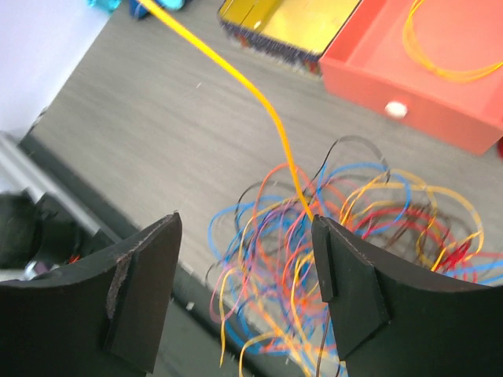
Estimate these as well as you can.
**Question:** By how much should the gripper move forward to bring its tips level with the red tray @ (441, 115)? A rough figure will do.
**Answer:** Around 15 cm to go.

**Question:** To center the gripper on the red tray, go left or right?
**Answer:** Confirmed: right.

